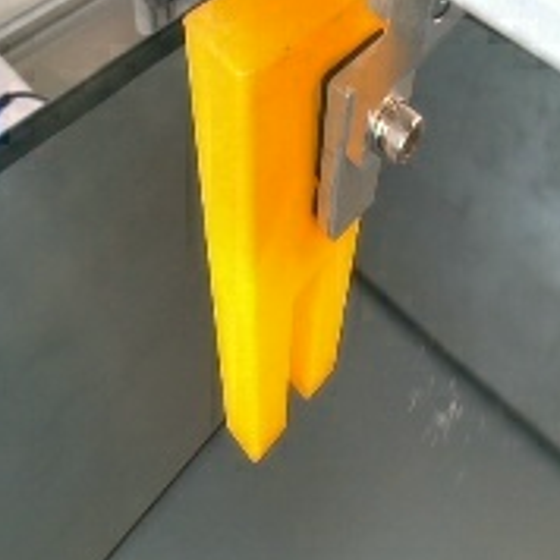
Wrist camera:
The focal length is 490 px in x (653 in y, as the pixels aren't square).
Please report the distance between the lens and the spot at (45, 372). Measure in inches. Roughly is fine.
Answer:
13 inches
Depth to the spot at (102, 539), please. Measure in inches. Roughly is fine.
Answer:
14 inches
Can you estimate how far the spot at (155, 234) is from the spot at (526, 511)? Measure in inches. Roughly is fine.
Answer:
13 inches
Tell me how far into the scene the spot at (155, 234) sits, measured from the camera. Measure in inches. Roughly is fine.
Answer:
15 inches
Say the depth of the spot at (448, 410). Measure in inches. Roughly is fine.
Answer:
17 inches
